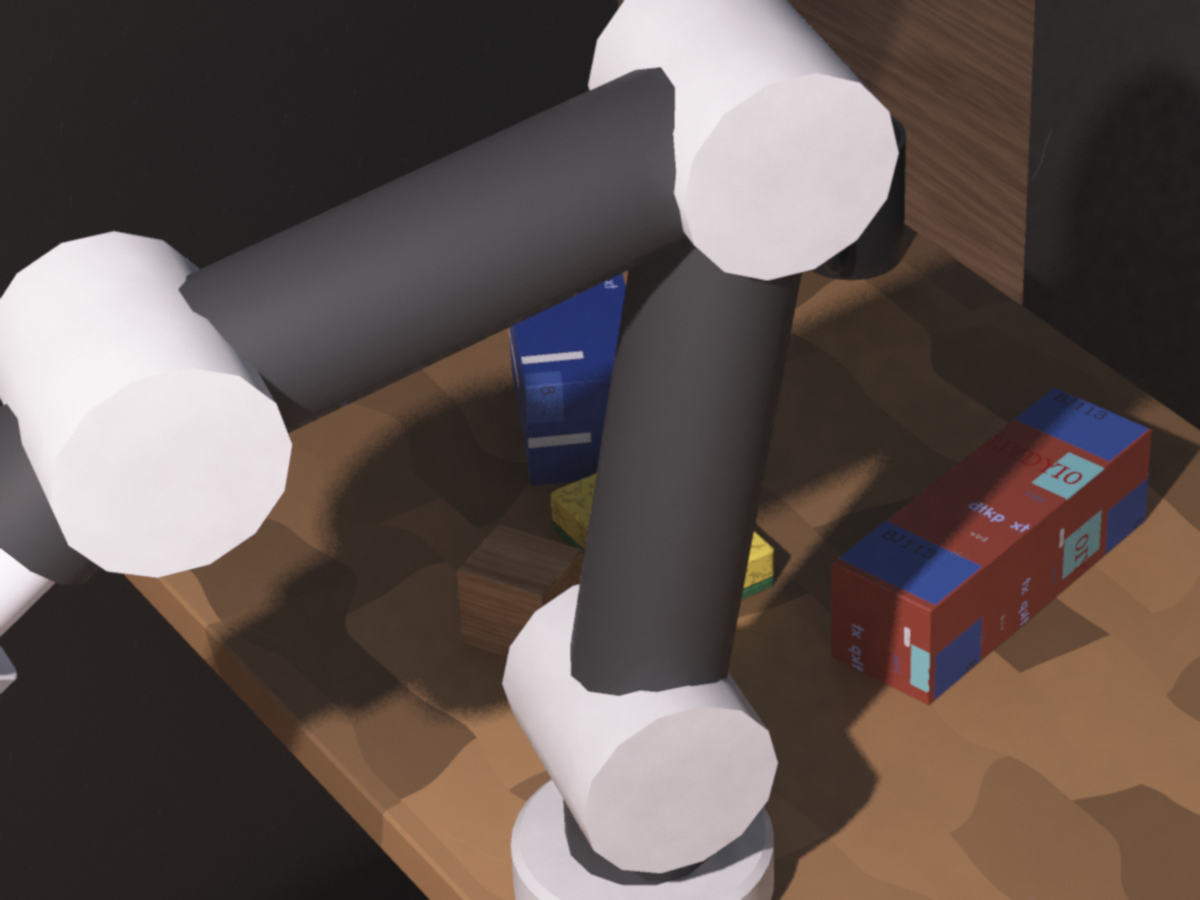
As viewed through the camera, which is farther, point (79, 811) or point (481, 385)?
point (79, 811)

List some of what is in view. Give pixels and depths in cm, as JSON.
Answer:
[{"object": "block", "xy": [511, 585], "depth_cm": 188.5}]

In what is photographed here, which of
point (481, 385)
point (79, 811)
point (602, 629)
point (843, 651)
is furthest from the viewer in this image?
point (79, 811)

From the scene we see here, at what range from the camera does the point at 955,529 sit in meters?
1.89

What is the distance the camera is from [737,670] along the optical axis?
1.90 m

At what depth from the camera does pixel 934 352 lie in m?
2.13

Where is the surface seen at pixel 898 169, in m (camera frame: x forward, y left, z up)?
(2.164, -0.180, 0.169)

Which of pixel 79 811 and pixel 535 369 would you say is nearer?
pixel 535 369

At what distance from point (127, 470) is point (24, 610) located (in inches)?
4.28

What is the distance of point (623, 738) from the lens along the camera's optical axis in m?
1.64

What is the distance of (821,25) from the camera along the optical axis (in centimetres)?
389.0

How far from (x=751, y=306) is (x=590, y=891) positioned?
0.33m

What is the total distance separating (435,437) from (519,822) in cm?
37.4

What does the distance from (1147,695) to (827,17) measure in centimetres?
211.7

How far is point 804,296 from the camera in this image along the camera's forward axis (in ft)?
7.16

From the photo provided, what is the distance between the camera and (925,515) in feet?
6.23

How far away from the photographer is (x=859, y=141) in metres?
1.50

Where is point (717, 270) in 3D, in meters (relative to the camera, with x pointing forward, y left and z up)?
(1.533, -0.050, 0.076)
